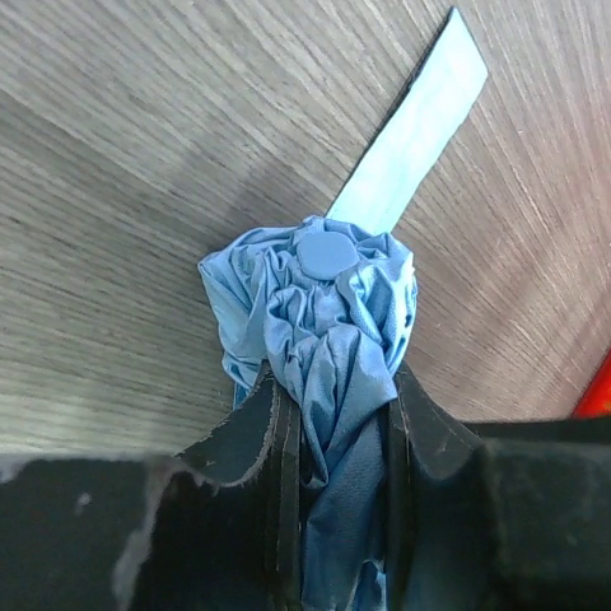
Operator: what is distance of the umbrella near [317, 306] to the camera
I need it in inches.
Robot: about 4.6 inches
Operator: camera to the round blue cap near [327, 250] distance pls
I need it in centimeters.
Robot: about 12.3 centimeters
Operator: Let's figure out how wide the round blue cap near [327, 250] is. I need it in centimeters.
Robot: about 1.4 centimeters
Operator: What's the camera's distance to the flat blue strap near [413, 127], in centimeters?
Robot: about 17.5 centimeters
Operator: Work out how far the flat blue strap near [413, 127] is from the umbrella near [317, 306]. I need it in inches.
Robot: about 3.6 inches
